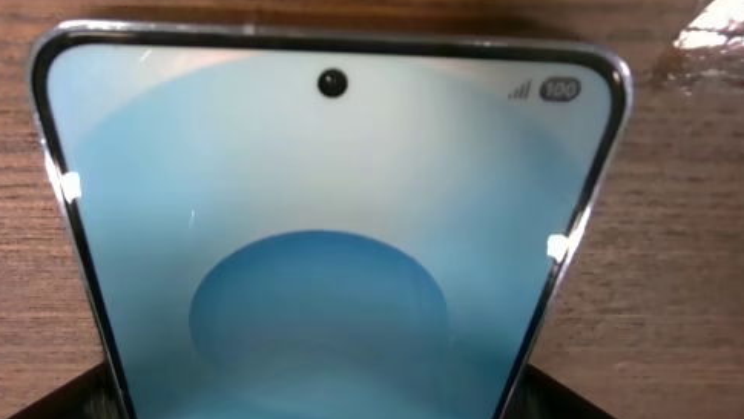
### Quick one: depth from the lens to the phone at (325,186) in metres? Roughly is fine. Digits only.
0.06

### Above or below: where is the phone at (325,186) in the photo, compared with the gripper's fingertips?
above

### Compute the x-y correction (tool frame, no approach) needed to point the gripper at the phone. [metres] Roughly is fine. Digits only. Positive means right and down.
(0.00, -0.05)

